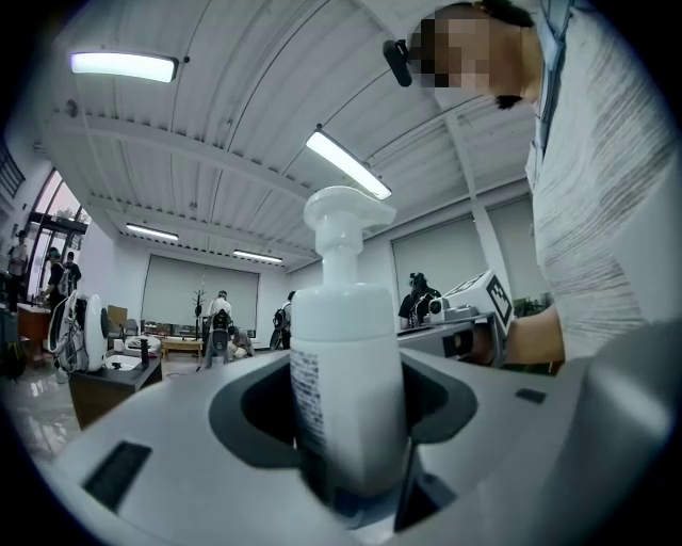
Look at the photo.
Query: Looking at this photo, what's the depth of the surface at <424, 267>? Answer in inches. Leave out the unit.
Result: 109.6
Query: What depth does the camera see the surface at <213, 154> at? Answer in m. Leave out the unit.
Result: 1.280
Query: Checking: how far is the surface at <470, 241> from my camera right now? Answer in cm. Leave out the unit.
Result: 226.2
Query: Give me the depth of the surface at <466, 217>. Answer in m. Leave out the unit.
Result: 2.315
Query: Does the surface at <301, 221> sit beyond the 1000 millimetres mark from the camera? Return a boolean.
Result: True
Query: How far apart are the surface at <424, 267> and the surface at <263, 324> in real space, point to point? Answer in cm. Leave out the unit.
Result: 482.2
